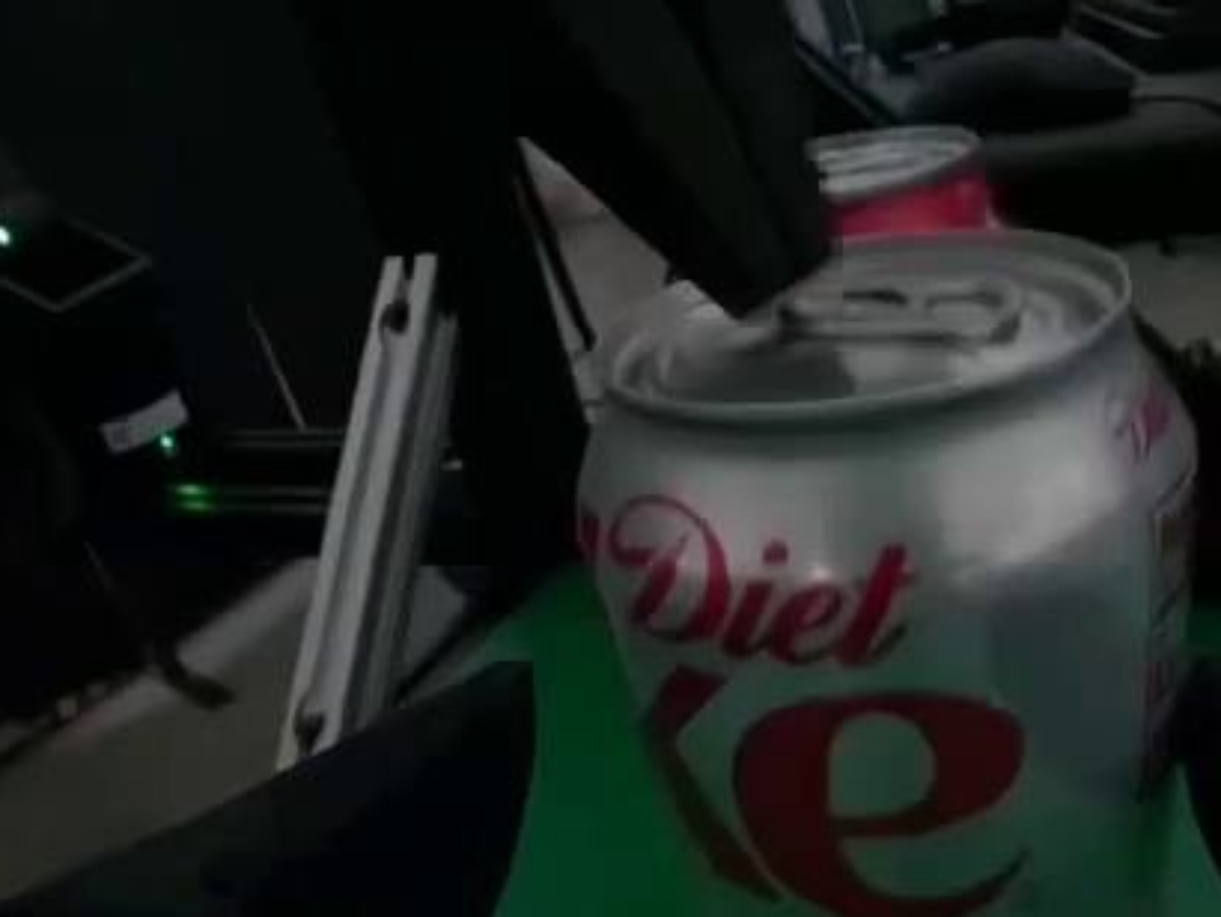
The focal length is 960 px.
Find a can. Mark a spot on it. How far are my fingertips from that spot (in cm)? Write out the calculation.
Where the fingertips would meet: at (848, 697), depth ≈ 10.9 cm
Can: at (882, 516), depth ≈ 7.9 cm
Ahead = object depth − fingertip depth = 7.9 − 10.9 = -3.0 cm
Right of the fingertips ≈ 0.0 cm
Down from the fingertips ≈ -2.0 cm
Total distance = √(ahead² + right² + down²) = √((-3.0)² + 0.0² + (-2.0)²) = 3.6 cm
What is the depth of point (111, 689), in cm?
192.1
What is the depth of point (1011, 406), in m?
0.080
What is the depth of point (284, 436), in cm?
43.2
